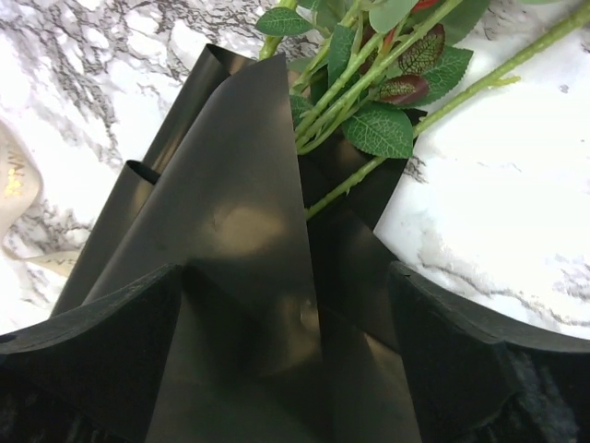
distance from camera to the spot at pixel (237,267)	14.1 centimetres
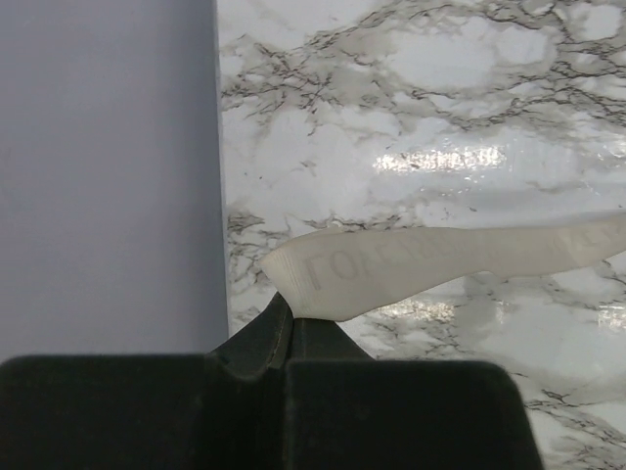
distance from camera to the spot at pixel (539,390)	28.5 centimetres
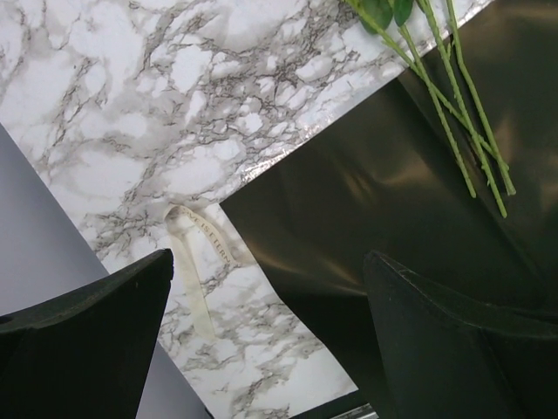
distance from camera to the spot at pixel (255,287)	44.3 centimetres
